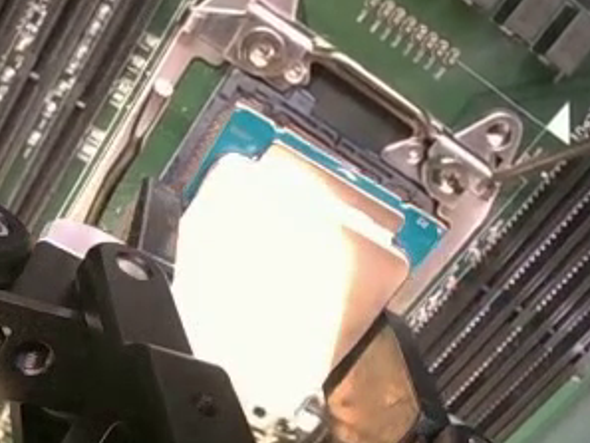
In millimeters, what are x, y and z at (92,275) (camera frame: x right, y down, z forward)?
(-28, 7, 106)

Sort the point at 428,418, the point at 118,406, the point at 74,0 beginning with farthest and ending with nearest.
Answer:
the point at 74,0
the point at 428,418
the point at 118,406

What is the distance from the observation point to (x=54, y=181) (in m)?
0.16

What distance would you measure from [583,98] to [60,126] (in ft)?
0.35

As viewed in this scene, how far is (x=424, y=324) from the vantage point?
183 millimetres

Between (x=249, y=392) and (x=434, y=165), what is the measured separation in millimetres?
59

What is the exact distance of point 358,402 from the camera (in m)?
0.14

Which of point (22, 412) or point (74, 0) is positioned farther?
point (74, 0)

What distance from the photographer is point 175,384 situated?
0.276 ft

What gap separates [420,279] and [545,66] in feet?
0.17

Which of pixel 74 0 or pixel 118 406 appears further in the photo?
pixel 74 0

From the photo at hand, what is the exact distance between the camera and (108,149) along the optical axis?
6.39 inches

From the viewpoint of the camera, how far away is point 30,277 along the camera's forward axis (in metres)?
0.10

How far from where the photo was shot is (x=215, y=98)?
158 mm

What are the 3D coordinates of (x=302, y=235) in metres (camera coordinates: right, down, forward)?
(0.001, 0.003, 0.139)

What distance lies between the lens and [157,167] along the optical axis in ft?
0.54

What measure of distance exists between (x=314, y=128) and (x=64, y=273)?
0.07 meters

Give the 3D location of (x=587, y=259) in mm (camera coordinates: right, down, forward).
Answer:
(66, 9, 181)

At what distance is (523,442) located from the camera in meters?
0.20

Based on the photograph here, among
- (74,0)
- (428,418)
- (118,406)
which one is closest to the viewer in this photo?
(118,406)

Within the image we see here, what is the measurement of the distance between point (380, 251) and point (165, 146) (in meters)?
0.05

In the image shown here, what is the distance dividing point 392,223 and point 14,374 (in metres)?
0.07

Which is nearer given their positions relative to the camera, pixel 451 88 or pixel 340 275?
pixel 340 275
